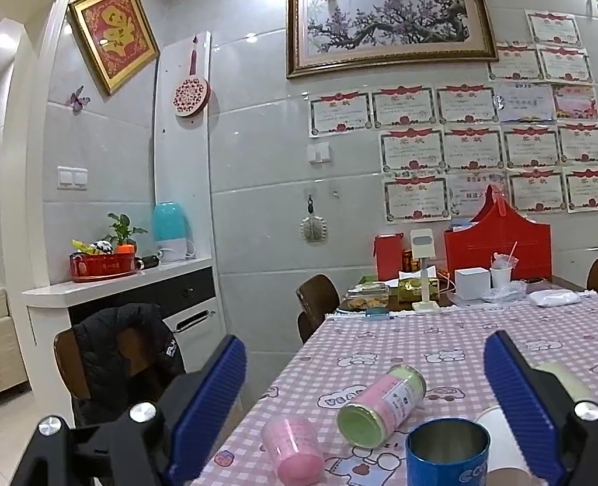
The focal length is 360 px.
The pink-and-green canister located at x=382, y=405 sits 0.4 metres from the camera.
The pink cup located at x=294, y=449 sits 0.3 metres from the camera.
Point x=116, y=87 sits 1.5 metres from the camera.
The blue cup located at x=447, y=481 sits 0.2 metres from the camera.
